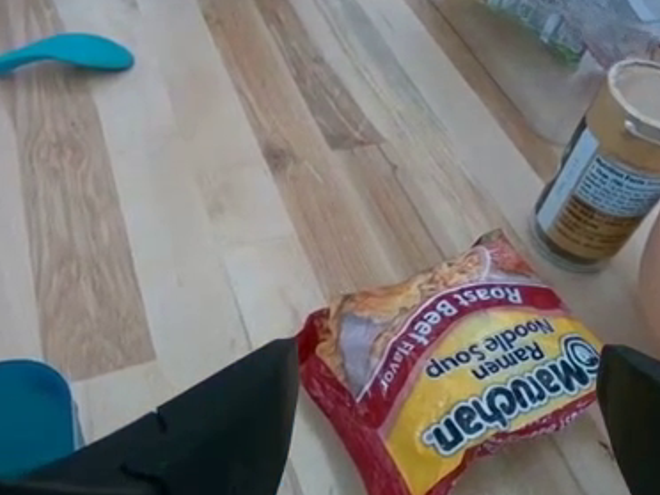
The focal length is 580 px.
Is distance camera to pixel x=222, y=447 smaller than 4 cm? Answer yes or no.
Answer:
no
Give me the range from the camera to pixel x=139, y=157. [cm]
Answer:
Maybe 36.1 cm.
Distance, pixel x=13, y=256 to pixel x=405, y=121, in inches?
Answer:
That's roughly 10.0 in.
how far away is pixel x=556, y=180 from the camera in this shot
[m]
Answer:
Roughly 0.316 m.
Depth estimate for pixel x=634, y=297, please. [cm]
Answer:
Somewhere near 32.9 cm.
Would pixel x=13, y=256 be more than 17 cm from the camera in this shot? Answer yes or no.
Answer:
yes
